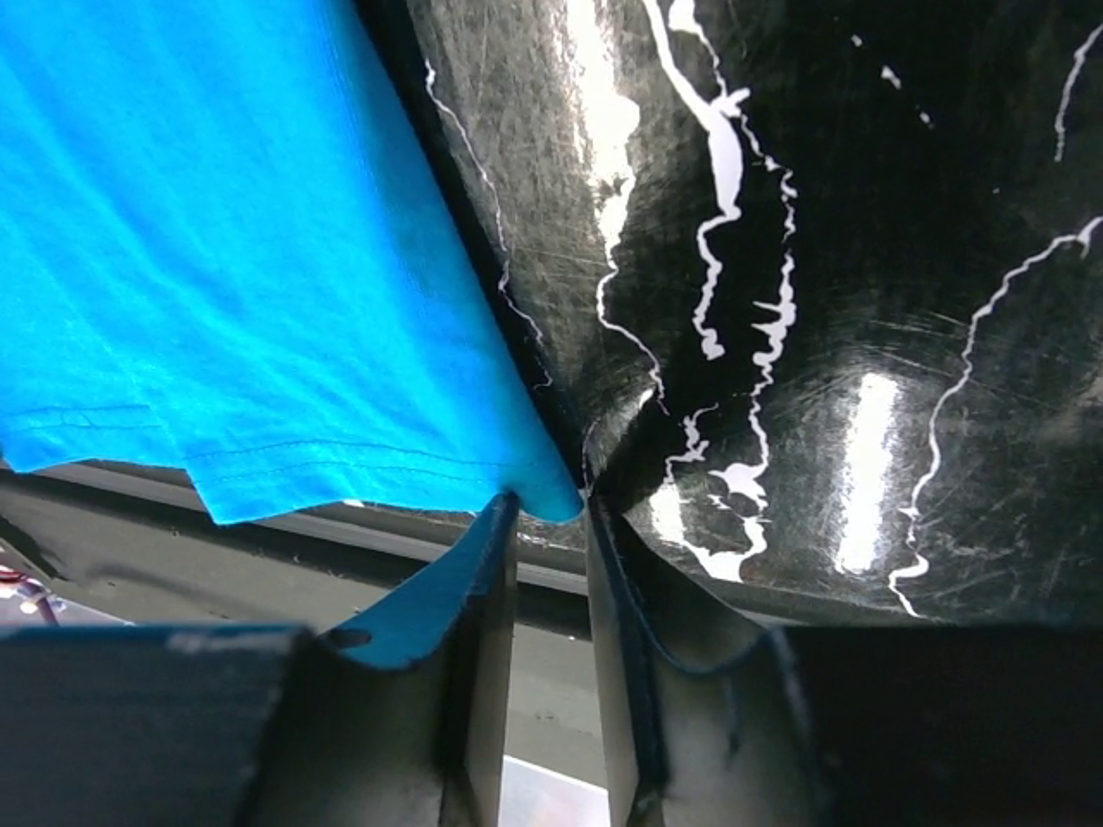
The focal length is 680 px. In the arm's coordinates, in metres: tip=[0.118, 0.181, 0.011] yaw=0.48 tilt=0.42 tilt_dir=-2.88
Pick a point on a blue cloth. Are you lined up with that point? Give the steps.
Blue cloth: at (247, 305)
Going straight down, the gripper lands at: (550, 508)
Error right in the image ≈ -0.065 m
Error up in the image ≈ 0.040 m
Image right, in the arm's axes = (cos(yaw), sin(yaw)) = (cos(0.48), sin(0.48)) = (0.887, 0.462)
Image up, in the arm's axes = (-sin(yaw), cos(yaw)) = (-0.462, 0.887)
Move = error right · image right + error up · image up = -0.065 · (0.887, 0.462) + 0.040 · (-0.462, 0.887) = (-0.076, 0.005) m
Goal = tip + move = (0.118, 0.181) + (-0.076, 0.005) = (0.042, 0.186) m
Distance to move = √((-0.076)² + 0.005²) = 0.076 m
Lined up (within 0.02 m)? 0.076 ≥ 0.02, so no
